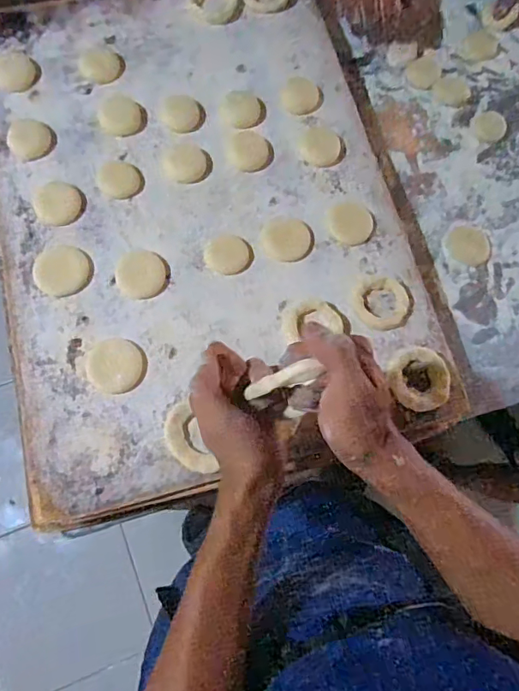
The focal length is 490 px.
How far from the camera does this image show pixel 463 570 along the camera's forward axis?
0.334 m

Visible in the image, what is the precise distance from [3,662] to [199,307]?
1.280 meters

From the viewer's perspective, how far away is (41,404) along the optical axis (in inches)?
17.97

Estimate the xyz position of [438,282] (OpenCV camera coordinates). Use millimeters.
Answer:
(209, -74, 592)

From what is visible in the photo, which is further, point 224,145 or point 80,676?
point 80,676

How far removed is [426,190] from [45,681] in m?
1.490

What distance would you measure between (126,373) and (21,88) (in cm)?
36.4

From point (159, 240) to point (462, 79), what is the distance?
1.645ft

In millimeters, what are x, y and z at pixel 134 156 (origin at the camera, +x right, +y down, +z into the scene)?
(-140, -213, 540)

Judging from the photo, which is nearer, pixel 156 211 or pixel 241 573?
pixel 241 573

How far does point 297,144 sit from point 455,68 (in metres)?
0.309

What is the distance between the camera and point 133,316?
49.0 centimetres

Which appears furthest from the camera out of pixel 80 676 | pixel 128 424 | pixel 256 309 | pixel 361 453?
pixel 80 676

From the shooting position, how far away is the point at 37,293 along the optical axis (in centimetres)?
48.5

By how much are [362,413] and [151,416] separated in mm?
224

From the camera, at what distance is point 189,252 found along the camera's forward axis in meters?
0.515

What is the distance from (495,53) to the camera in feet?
2.336

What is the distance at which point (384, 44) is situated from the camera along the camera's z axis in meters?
0.676

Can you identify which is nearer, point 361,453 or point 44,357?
point 361,453

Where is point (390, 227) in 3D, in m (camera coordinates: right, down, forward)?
(0.143, -0.131, 0.551)

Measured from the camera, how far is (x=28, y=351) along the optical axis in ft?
1.537

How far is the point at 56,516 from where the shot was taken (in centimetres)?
43.4

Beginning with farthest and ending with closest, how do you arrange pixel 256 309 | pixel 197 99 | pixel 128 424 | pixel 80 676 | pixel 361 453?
pixel 80 676 > pixel 197 99 > pixel 256 309 > pixel 128 424 > pixel 361 453
